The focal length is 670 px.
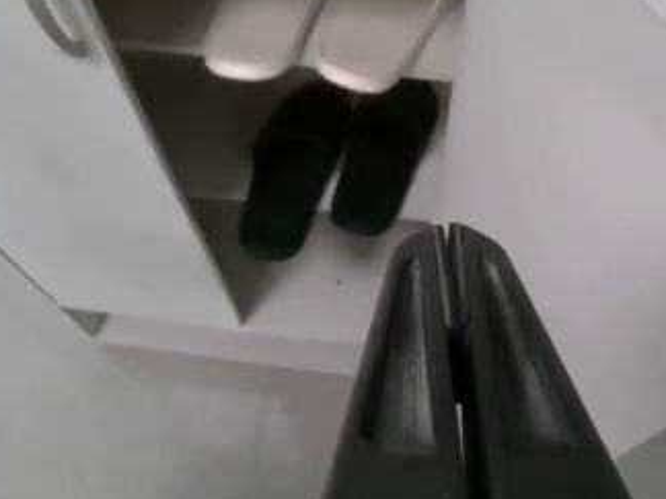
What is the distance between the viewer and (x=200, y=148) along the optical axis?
0.778 metres

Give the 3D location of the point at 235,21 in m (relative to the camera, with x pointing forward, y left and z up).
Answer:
(0.576, 0.080, 0.189)

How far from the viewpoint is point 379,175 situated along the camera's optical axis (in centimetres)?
69.6

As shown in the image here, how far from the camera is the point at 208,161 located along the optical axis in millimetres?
768

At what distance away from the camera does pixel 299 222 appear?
699 millimetres

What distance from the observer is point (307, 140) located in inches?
28.58

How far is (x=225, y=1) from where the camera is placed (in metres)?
0.588

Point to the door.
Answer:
[648,185]

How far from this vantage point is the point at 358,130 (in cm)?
71.9

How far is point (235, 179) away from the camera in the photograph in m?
0.743

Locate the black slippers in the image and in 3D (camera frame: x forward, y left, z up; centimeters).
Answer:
(331, 148), at (73.6, 0.0, 10.8)
